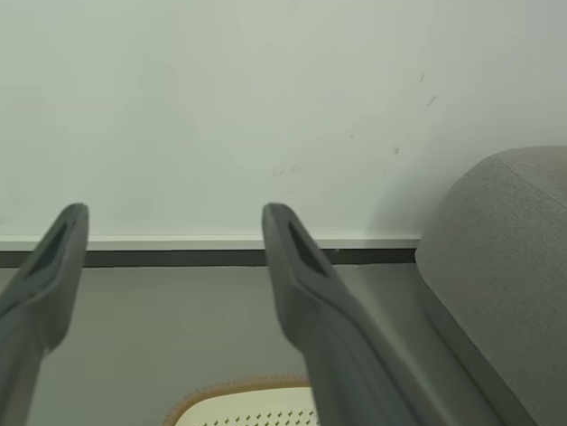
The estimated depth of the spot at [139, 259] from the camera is 773 millimetres.
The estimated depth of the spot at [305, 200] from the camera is 810 millimetres.
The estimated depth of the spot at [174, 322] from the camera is 704 millimetres.
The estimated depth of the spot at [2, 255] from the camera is 662 millimetres.
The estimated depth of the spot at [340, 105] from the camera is 728 millimetres.
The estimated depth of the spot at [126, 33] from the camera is 556 millimetres.
